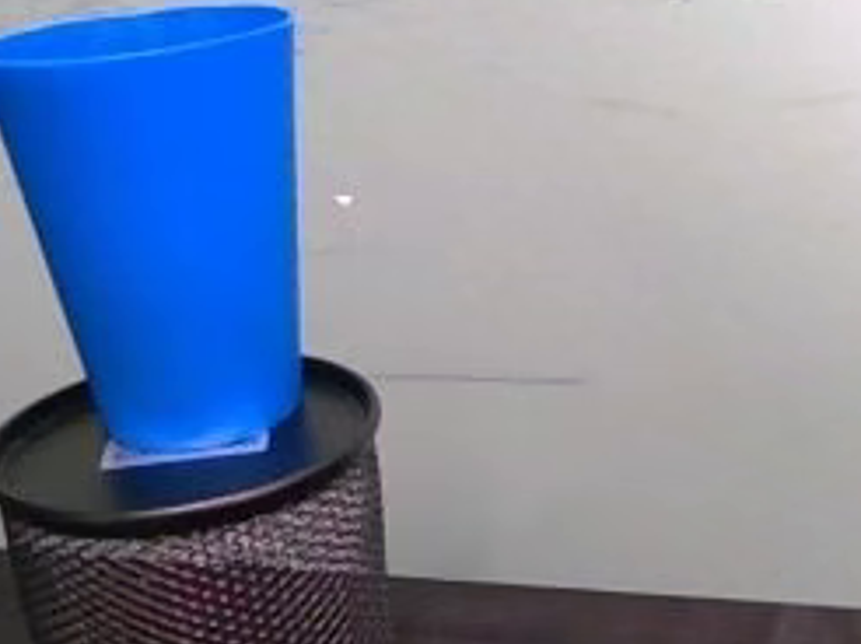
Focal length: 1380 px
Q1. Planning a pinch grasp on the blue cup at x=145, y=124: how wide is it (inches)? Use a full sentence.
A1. The estimated width of the blue cup at x=145, y=124 is 2.0 inches.

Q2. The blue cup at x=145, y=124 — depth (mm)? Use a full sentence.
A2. The estimated depth of the blue cup at x=145, y=124 from the camera is 249 millimetres.

